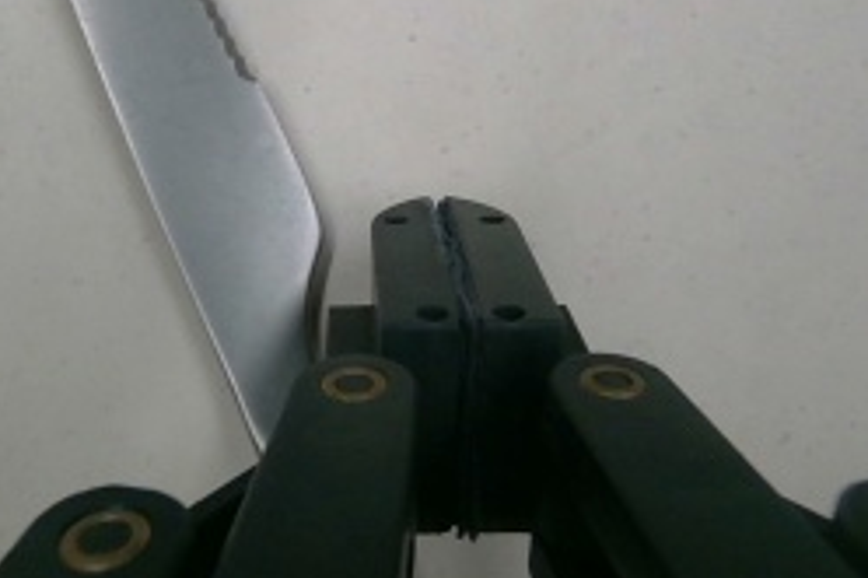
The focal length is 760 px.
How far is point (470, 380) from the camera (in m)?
0.079
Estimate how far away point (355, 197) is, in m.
0.110
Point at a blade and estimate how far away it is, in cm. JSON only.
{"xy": [211, 148], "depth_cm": 10.8}
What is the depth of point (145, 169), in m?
0.106
